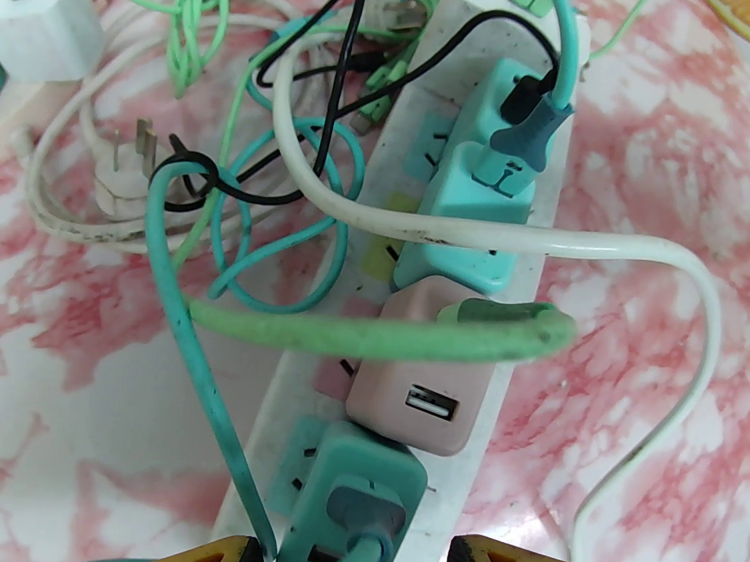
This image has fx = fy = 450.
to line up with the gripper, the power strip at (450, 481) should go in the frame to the left.
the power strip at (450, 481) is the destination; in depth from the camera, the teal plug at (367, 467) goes farther
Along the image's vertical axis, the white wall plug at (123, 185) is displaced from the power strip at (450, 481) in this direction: up.
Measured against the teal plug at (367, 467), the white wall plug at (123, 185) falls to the left in the image.
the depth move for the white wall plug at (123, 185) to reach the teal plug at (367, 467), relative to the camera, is closer
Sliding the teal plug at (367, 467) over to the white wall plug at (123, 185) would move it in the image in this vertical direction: up.
